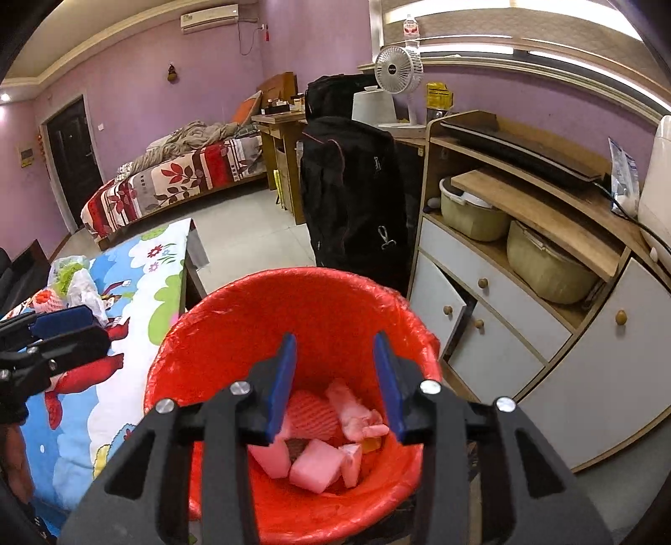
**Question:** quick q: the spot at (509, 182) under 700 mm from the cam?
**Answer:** yes

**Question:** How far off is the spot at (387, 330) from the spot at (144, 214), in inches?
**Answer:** Roughly 95.5 in.

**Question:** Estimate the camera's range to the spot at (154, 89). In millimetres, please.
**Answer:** 2101 mm or so.

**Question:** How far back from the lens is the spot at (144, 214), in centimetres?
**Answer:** Roughly 179.5 cm from the viewpoint.

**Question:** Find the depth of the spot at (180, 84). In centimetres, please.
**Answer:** It's 223.2 cm away.

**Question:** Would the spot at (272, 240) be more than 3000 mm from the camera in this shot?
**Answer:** no

